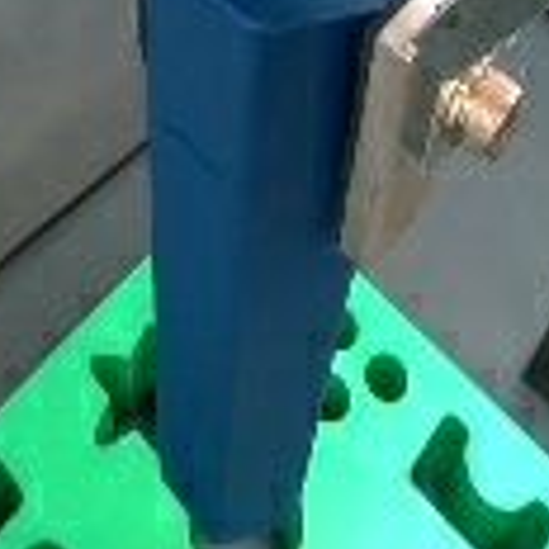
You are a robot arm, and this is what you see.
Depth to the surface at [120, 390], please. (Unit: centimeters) The depth of the surface at [120, 390] is 38.2 centimeters.
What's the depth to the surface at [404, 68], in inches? In this image, the depth of the surface at [404, 68] is roughly 4.6 inches.
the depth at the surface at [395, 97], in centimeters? Along the camera's viewing axis, the surface at [395, 97] is 12.2 centimeters out.
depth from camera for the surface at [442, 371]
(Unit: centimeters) Measured from the camera, the surface at [442, 371] is 38.0 centimeters away.
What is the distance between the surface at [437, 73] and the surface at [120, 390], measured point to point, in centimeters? The straight-line distance between the surface at [437, 73] and the surface at [120, 390] is 29.3 centimeters.
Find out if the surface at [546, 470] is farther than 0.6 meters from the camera No
